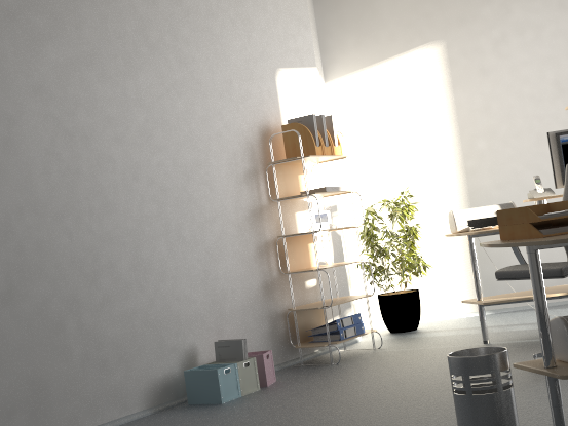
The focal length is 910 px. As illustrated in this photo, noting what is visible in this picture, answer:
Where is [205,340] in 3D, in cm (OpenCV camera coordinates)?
(-48, 77, 552)

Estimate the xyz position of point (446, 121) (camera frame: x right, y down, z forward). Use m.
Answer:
(1.36, -0.77, 7.71)

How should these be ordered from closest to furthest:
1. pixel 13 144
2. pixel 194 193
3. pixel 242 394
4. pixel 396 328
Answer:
1. pixel 13 144
2. pixel 242 394
3. pixel 194 193
4. pixel 396 328

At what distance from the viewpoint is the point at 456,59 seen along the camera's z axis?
7712 millimetres

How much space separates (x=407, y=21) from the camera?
7763 mm

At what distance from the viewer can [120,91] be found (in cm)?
520

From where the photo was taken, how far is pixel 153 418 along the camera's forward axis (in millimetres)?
4874

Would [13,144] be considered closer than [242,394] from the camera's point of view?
Yes

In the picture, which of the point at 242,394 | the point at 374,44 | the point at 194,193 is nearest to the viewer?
the point at 242,394

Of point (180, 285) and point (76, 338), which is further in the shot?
point (180, 285)

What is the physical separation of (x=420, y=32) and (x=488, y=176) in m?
1.34

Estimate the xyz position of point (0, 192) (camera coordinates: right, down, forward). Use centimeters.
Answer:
(-138, -10, 440)

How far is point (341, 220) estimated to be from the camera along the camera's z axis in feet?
24.1

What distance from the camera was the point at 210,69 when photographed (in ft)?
19.4

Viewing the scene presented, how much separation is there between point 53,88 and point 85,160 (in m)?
0.42

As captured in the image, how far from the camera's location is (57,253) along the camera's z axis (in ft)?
15.2

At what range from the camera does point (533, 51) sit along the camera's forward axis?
25.1 feet

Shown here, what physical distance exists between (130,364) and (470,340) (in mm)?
2445

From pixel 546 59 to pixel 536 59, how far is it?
0.08 m

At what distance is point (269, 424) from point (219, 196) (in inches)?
75.7

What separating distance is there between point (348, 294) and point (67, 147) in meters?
2.91

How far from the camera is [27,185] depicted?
14.9ft

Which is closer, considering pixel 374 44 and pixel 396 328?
pixel 396 328
